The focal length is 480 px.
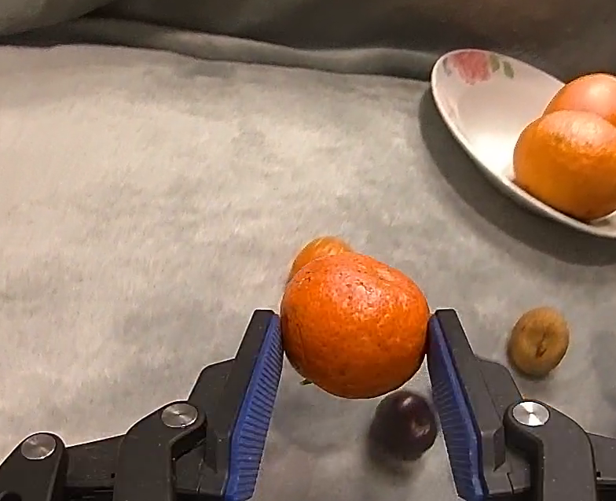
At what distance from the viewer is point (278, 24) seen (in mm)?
292

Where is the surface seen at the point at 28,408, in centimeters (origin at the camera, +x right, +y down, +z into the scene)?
(-9.2, 5.4, 13.4)

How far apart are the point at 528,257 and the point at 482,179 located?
0.06m

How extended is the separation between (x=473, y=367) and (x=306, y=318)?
41mm

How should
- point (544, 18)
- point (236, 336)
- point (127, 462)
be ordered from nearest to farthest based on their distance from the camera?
1. point (127, 462)
2. point (236, 336)
3. point (544, 18)

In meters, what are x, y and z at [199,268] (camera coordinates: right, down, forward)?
(-0.043, 0.008, 0.188)

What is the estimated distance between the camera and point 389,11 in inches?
11.55

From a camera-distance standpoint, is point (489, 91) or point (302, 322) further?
point (489, 91)

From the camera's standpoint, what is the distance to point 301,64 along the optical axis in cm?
30.5

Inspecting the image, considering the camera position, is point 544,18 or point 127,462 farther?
point 544,18

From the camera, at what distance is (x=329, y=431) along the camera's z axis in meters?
0.16

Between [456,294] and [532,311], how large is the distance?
36 millimetres

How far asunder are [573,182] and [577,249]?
5.4 centimetres

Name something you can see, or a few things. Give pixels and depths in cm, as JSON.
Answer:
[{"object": "rough mandarin", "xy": [355, 323], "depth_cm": 11.1}]

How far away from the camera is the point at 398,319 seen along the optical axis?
11.3 cm

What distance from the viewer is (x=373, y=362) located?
112 millimetres

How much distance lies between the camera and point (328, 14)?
291 millimetres

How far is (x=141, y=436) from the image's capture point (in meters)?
0.08
